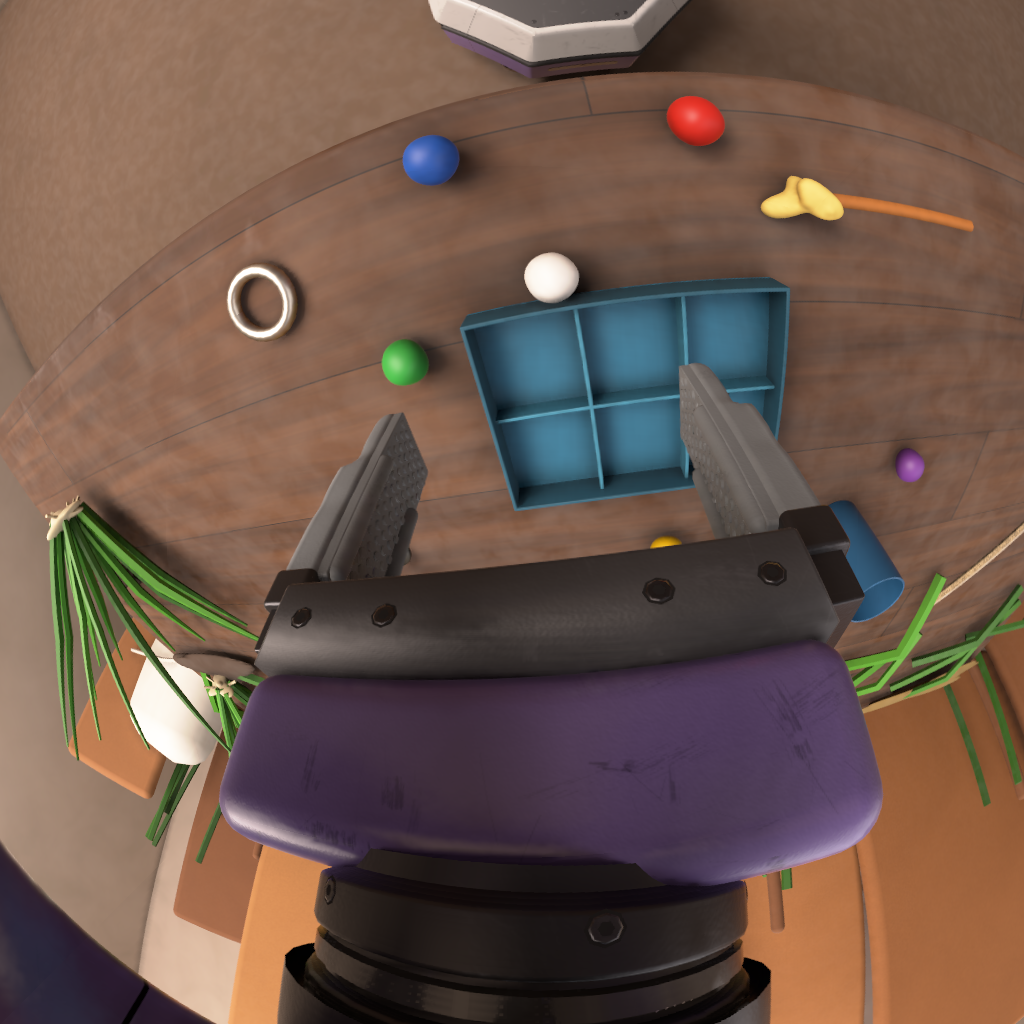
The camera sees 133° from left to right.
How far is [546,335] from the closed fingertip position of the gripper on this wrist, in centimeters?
16.8

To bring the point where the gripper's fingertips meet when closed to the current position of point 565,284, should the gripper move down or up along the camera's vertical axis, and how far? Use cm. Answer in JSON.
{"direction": "up", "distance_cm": 10.5}

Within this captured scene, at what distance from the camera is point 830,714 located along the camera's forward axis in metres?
0.039

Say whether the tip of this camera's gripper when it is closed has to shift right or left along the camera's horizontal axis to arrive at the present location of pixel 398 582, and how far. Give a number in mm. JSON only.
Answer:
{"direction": "left", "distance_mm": 31}

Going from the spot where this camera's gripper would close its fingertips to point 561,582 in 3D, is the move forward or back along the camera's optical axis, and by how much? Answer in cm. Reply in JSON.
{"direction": "back", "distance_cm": 8.4}

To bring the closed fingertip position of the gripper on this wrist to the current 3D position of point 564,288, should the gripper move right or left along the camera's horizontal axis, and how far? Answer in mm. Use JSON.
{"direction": "right", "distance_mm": 21}

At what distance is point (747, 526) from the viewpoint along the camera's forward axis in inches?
3.20

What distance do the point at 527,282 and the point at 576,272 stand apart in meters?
0.031

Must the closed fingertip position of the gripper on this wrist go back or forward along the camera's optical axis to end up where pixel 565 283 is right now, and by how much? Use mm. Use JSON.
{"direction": "forward", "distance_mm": 89}

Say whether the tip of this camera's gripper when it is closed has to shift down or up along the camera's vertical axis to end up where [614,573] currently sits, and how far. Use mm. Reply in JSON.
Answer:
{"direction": "down", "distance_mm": 41}

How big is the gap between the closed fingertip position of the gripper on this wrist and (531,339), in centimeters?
16.8

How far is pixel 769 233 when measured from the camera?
22.2 cm

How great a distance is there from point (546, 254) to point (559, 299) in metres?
0.030

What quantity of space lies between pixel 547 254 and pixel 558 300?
3.1 cm

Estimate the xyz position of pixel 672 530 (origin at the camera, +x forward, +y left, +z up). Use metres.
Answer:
(0.412, -0.157, -0.018)

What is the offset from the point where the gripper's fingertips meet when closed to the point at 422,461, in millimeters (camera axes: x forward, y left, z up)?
(13, 45, -13)

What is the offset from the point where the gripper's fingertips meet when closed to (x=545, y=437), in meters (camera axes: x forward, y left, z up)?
(0.198, -0.016, 0.028)

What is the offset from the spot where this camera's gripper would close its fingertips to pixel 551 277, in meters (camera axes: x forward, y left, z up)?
(0.086, -0.012, 0.107)

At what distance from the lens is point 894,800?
63.5 centimetres

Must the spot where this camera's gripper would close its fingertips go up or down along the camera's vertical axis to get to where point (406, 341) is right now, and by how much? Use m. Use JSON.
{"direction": "up", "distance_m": 0.087}
